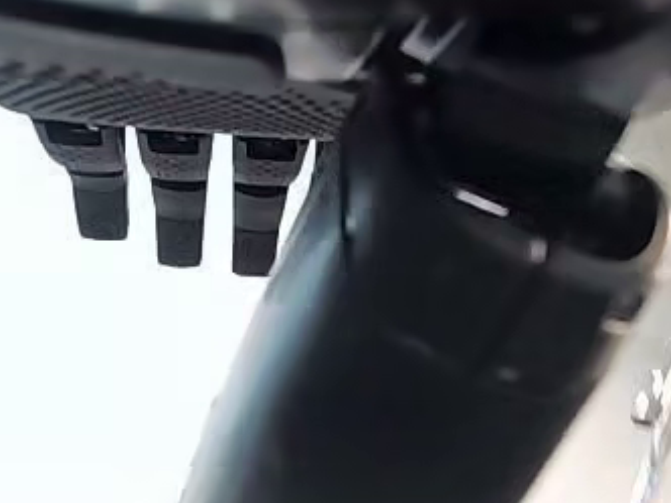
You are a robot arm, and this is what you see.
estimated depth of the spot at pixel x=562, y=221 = 0.059 m.
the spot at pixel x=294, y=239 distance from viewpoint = 0.068 m.
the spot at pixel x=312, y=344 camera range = 0.063 m.
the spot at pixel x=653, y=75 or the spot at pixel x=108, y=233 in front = The spot at pixel x=653, y=75.
